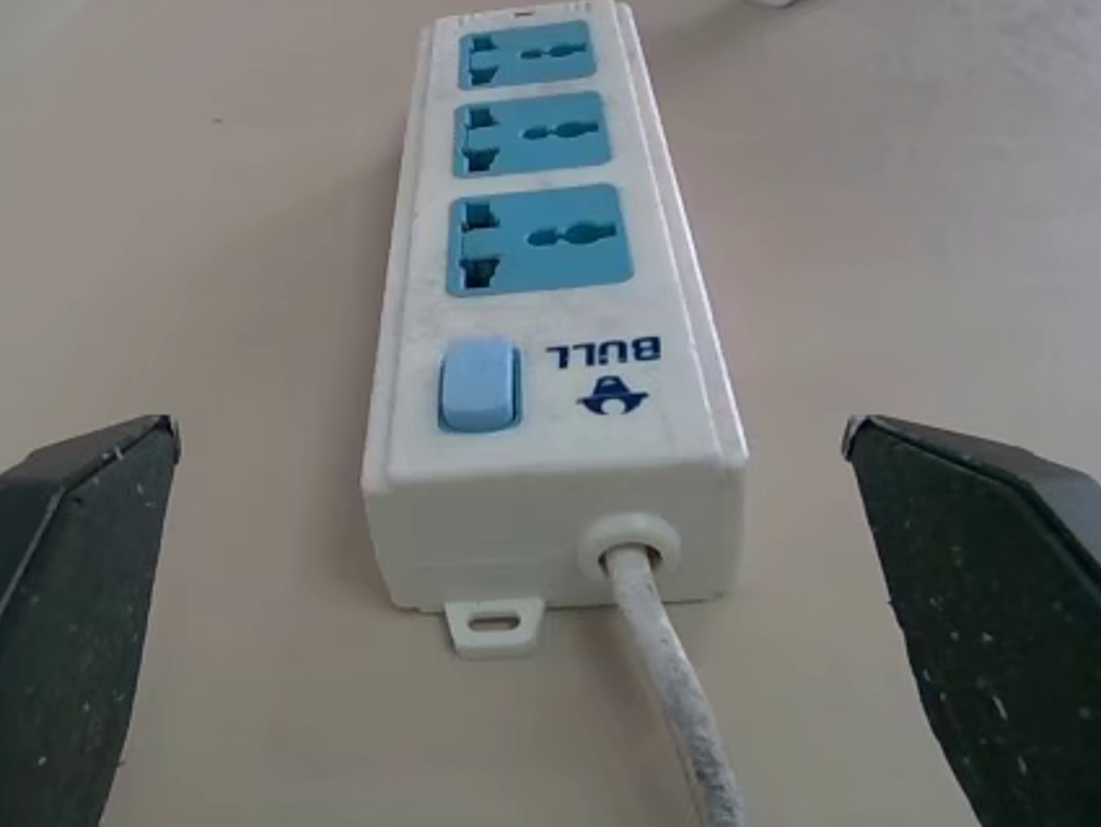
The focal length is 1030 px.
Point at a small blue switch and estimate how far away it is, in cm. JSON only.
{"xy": [483, 366], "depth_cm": 14.6}
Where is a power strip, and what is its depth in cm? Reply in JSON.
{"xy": [553, 426], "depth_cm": 14.0}
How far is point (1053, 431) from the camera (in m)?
0.17
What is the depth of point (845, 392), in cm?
18.5
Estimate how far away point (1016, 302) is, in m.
0.19
